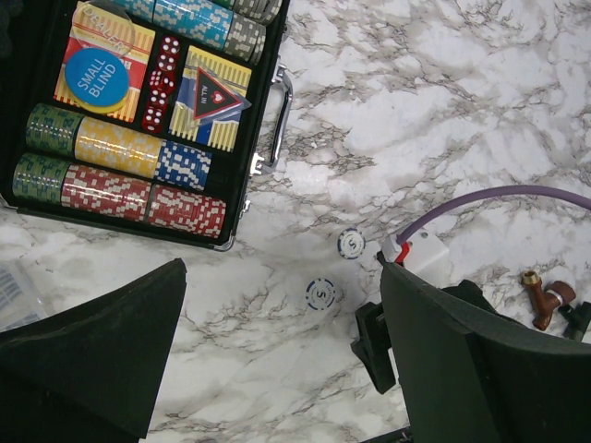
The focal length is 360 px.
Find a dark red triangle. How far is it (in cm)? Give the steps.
Pixel: (214, 97)
Edges: (196, 93), (236, 96)
Size in pixels = sqrt((236 - 196)^2 + (96 - 93)^2) = 40 px
True size ≈ 3.9 cm
Distance = focal length * true size / size in pixels = 360 * 3.9 / 40 = 35.1 cm
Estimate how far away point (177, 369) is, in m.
0.392
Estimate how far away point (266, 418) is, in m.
0.435
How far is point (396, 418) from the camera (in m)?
0.512
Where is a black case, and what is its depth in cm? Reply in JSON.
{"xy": [40, 31], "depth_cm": 30.0}
